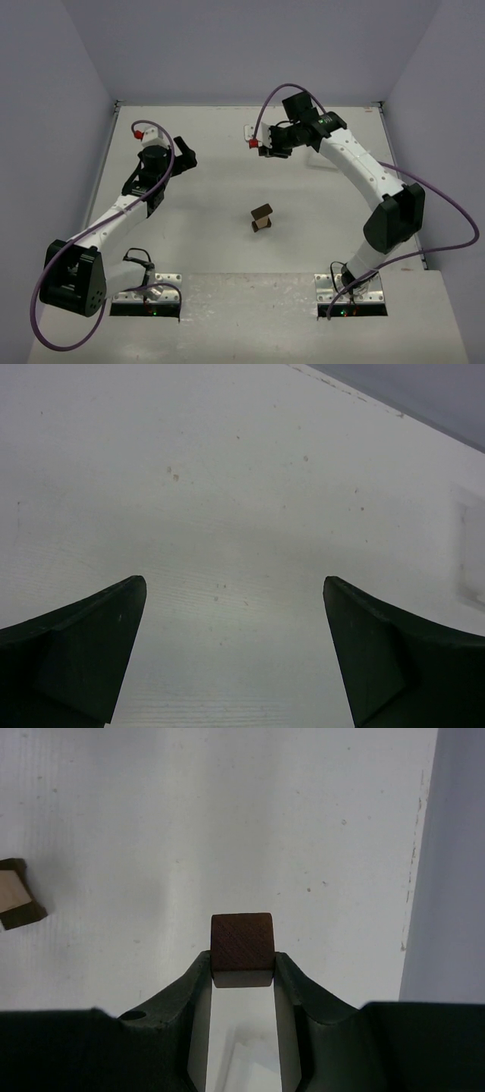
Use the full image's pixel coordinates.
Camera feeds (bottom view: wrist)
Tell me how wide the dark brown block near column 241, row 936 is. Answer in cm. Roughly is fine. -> 3
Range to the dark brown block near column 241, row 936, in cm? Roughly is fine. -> 14
